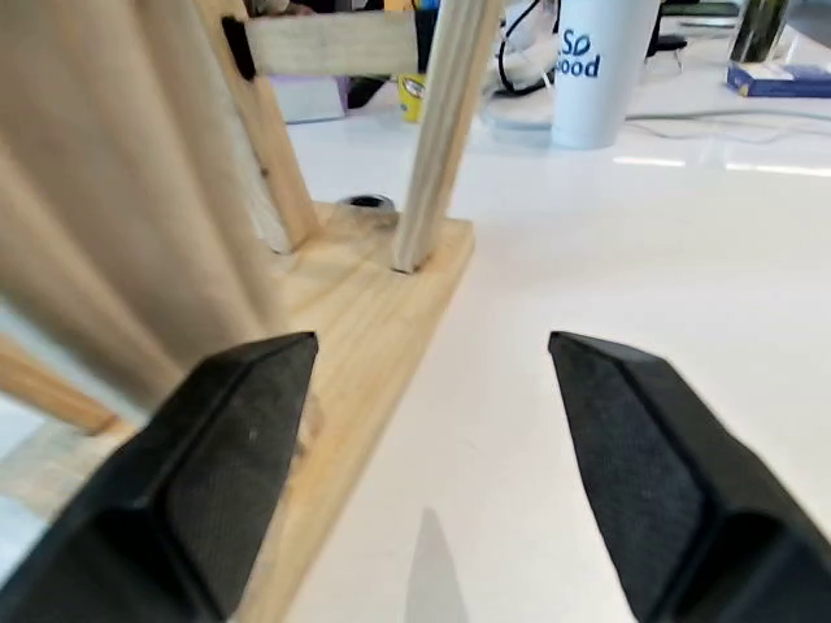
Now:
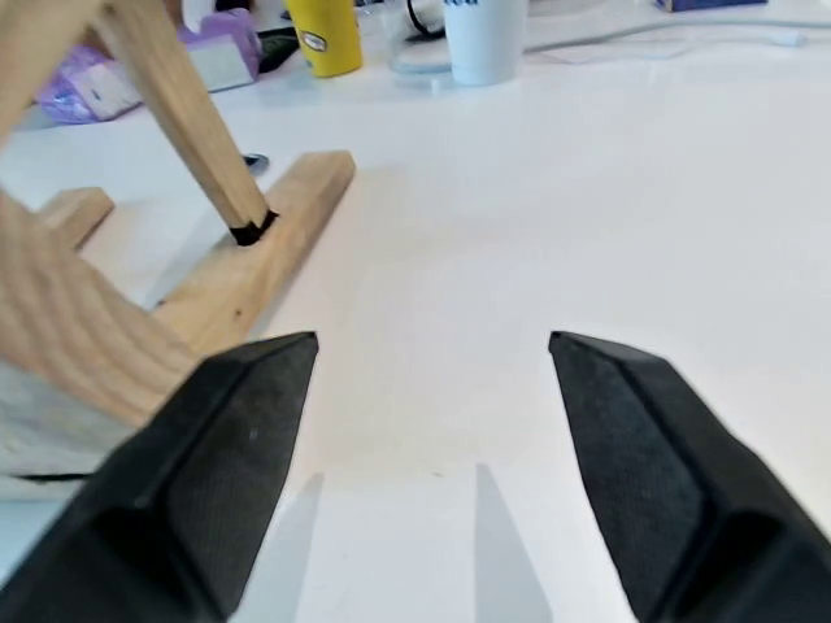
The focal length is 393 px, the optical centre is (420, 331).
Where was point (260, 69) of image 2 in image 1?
[349, 104]
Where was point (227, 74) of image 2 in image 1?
[316, 108]
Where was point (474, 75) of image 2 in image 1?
[575, 139]
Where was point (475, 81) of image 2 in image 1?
[575, 144]
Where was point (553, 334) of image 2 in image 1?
on the gripper
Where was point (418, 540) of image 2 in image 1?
out of view
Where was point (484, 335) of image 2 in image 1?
hidden
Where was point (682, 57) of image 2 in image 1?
[773, 145]
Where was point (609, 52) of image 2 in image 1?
[701, 130]
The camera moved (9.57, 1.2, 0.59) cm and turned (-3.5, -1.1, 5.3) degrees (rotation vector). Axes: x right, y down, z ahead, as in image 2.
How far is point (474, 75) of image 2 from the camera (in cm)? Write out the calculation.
Same point in image 1: (575, 139)
Lens distortion: small
With the camera's turn undone = (575, 139) rotated by (3.5, 1.1, -5.3) degrees = (569, 92)
Parallax in x = 569 - 474 = 95 px
Pixels from centre = 569 - 420 = 149 px
Depth = (focal length · move right - pixels from centre · move ahead) / parallax = (393 · 9.57 - 149 · 0.59) / 95 = (3761.01 - 87.91) / 95 = 3673.1 / 95 = 38.7 cm
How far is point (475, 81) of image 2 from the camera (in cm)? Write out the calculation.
Same point in image 1: (575, 144)
Lens distortion: small
With the camera's turn undone = (575, 144) rotated by (3.5, 1.1, -5.3) degrees = (569, 97)
Parallax in x = 569 - 475 = 94 px
Pixels from centre = 569 - 420 = 149 px
Depth = (focal length · move right - pixels from centre · move ahead) / parallax = (393 · 9.57 - 149 · 0.59) / 94 = (3761.01 - 87.91) / 94 = 3673.1 / 94 = 39.1 cm
